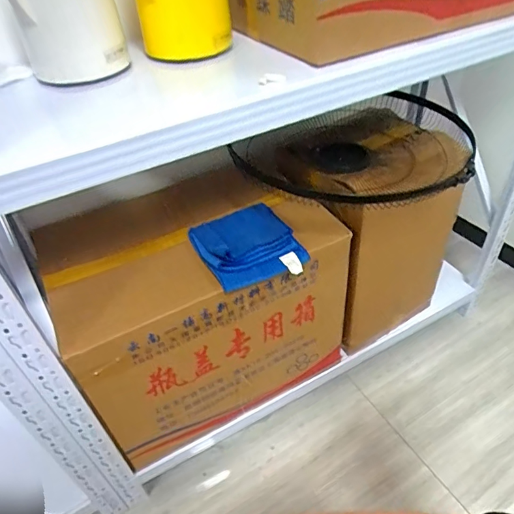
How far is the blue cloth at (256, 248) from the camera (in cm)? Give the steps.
Endpoints: (203, 263), (292, 230)
Actual span ≈ 18.6 cm
Span in pixels = √((292 - 203)² + (263 - 230)²) = 95 px
Focal length ≈ 430 px
Depth = focal length × actual span / span in pixels = 430 × 18.6 / 95 = 84.2 cm
